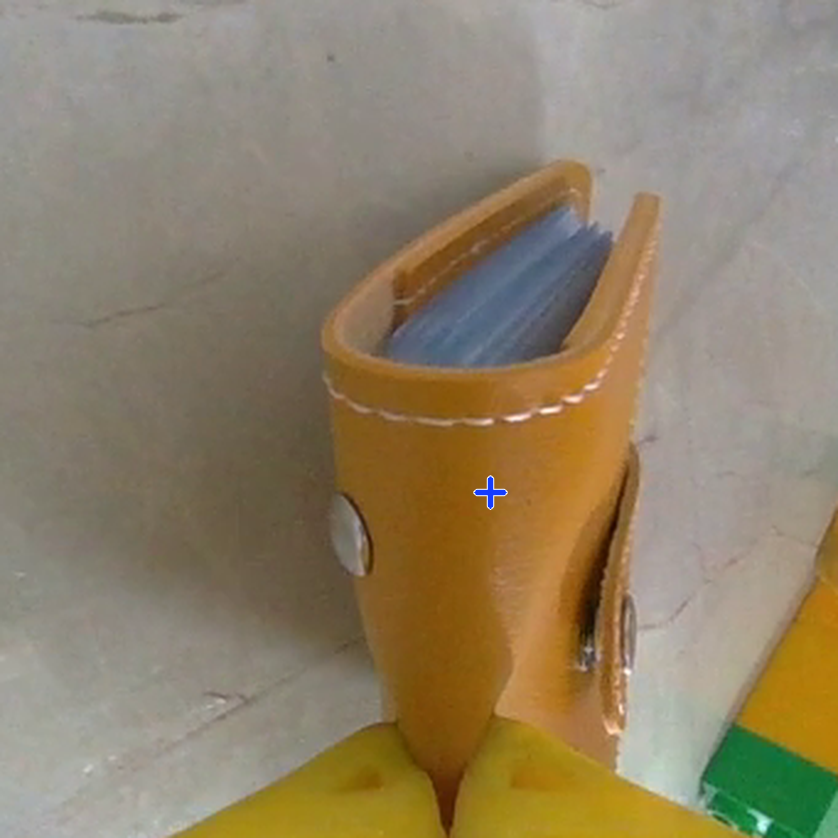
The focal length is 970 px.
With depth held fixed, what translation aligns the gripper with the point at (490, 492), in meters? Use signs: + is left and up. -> -0.003, 0.036
